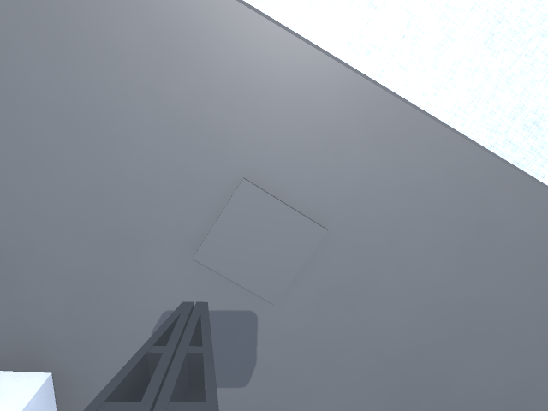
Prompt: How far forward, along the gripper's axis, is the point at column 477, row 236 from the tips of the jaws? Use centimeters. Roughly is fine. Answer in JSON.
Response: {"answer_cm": 10}

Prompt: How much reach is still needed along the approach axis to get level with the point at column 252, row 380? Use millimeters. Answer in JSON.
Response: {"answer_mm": 99}

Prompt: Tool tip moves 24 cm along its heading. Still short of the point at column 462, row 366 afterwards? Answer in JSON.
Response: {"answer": false}

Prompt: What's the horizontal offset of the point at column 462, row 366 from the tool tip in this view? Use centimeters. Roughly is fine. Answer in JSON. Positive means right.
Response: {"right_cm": 15}

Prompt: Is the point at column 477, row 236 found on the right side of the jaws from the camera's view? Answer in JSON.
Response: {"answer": true}

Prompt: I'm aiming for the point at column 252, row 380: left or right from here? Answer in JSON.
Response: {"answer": "right"}

